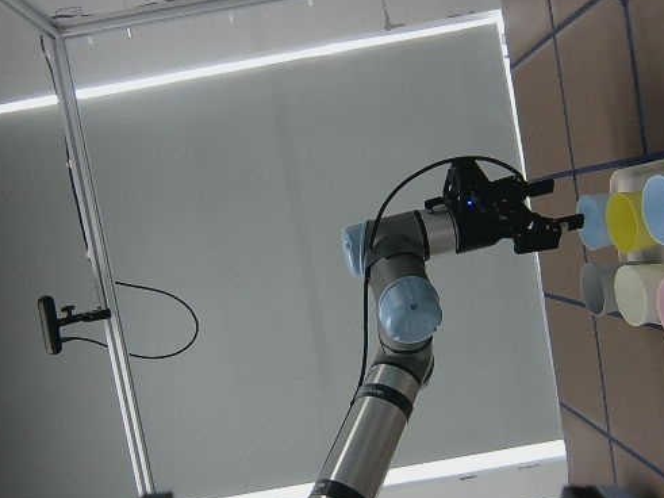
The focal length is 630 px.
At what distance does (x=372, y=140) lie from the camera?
234.9 cm

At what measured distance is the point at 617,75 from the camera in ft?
2.945

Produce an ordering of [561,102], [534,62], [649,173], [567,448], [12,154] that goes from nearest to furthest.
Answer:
[649,173], [561,102], [534,62], [567,448], [12,154]

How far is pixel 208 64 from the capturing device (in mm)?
2339

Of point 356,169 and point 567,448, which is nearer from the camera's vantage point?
point 567,448

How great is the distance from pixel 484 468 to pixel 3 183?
2138 millimetres

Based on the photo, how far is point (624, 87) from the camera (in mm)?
886

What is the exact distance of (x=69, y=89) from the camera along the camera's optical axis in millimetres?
1287

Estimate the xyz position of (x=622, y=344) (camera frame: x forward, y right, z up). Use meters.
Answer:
(1.006, 0.463, -0.152)

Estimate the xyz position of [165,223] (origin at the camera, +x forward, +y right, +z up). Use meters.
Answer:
(2.377, -0.630, 0.095)

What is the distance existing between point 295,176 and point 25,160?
1.010m

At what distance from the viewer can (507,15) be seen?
1.283m

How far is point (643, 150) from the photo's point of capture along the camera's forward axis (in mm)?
864

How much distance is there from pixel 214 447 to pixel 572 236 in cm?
175.8

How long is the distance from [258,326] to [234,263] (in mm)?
260

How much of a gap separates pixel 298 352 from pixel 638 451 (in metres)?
1.526

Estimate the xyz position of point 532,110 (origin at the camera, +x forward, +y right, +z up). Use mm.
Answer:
(1232, 384, 266)

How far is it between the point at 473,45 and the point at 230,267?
3.954 ft

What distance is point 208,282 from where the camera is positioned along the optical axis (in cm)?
238.2

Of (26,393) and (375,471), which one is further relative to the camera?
(26,393)

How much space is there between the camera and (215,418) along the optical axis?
2416mm

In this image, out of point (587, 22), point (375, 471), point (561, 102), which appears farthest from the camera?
point (561, 102)
